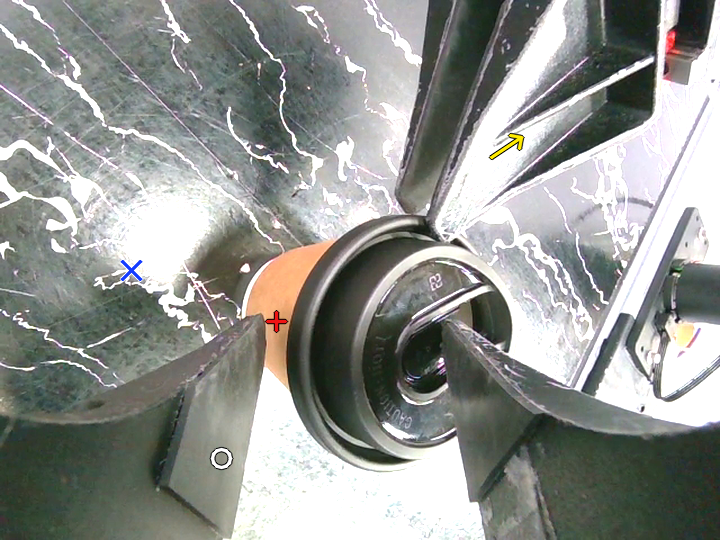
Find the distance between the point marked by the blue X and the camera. 18.3 cm
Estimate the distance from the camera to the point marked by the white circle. 10.0 cm
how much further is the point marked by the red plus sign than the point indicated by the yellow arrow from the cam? 2.3 cm
